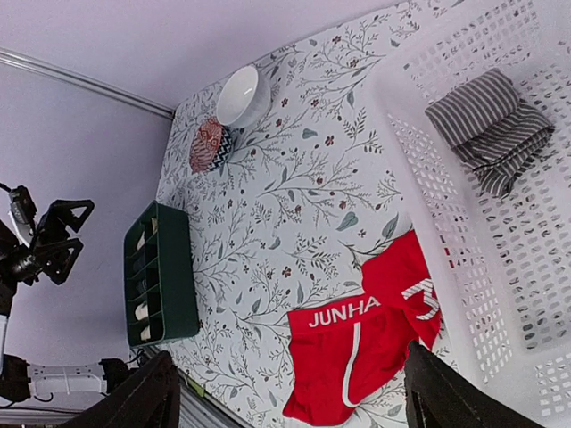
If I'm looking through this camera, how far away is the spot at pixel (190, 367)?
571 millimetres
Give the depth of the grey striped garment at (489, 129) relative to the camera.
249 millimetres
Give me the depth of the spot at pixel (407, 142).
253 millimetres
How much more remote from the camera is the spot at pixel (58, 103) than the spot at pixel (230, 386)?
191 millimetres
